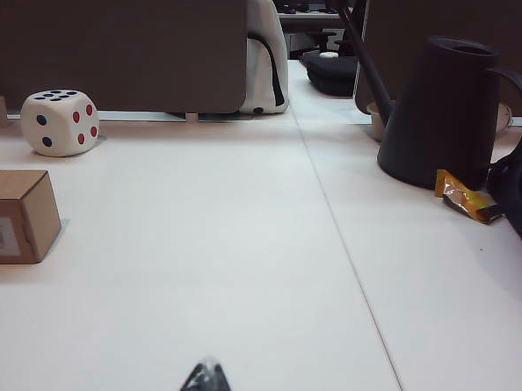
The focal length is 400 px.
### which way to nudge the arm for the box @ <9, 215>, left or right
left

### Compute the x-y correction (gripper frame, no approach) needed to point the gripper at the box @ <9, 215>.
Go 20.0 cm left and 10.4 cm down.

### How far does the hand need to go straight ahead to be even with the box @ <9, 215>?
22.6 cm ahead.

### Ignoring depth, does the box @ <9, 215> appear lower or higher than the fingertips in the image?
In the image, the box @ <9, 215> appears higher than the fingertips.

